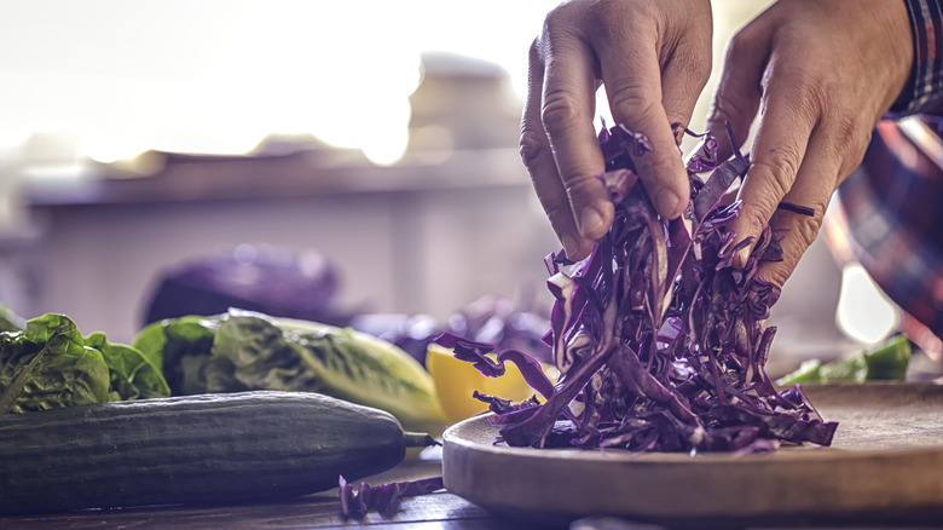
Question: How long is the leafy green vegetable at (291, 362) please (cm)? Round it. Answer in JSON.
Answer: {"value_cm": 18}

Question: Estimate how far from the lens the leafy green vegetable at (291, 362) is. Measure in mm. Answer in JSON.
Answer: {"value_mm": 784}

